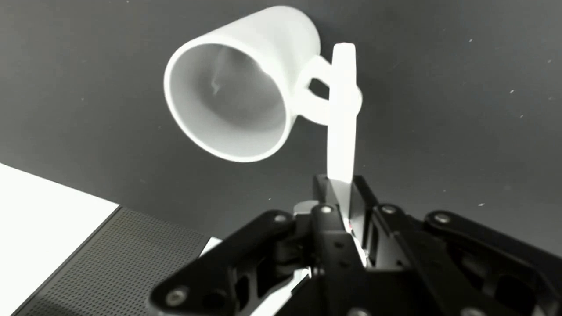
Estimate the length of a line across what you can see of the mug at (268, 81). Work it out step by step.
Real size ~ 12.5 cm
Endpoints: (176, 121), (323, 58)
Size in the image = sqrt((323 - 176)**2 + (121 - 58)**2) = 160 px
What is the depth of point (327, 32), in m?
0.282
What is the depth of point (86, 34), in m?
0.363
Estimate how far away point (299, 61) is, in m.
0.218
